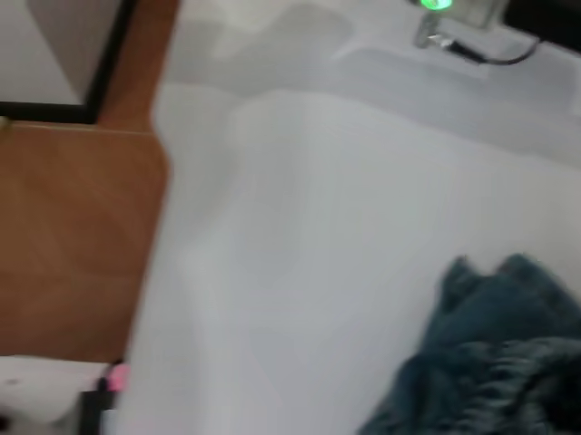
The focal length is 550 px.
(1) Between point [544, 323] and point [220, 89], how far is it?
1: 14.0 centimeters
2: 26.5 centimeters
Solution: 2
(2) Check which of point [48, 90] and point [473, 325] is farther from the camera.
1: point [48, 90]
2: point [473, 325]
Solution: 1
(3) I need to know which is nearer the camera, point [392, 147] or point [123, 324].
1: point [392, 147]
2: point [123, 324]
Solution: 1
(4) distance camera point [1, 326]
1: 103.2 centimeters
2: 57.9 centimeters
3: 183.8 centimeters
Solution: 1
